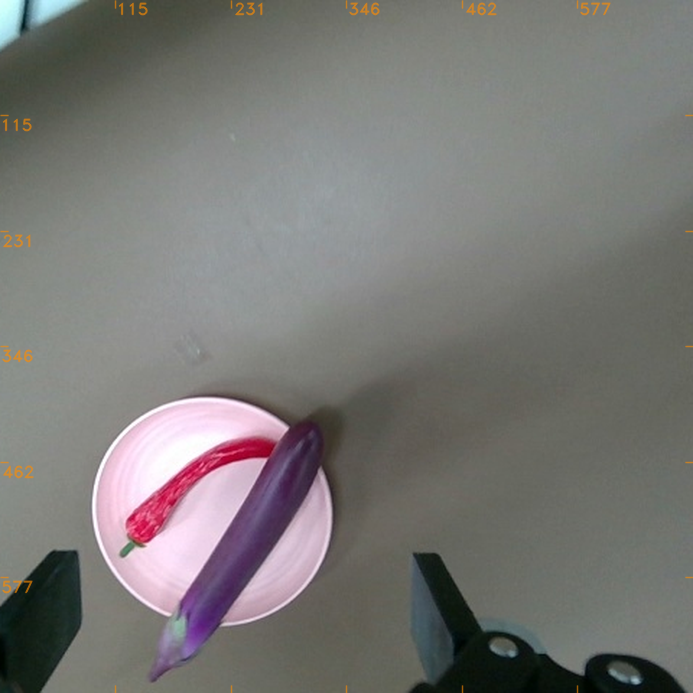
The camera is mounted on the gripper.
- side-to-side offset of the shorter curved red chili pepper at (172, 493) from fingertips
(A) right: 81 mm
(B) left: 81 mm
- B
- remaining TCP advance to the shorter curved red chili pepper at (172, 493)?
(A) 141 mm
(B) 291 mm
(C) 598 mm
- B
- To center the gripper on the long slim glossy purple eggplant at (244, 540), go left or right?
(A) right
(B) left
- B
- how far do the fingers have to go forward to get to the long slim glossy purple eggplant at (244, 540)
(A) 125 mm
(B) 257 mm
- B
